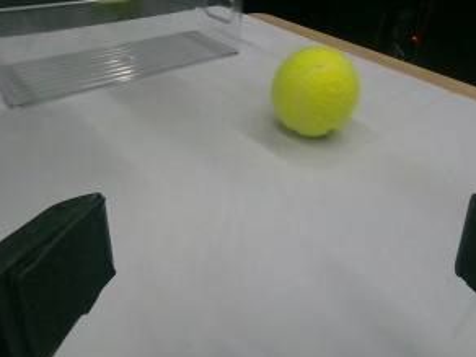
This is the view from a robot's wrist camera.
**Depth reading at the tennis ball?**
24.3 centimeters

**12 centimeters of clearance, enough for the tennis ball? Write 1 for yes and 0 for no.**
1

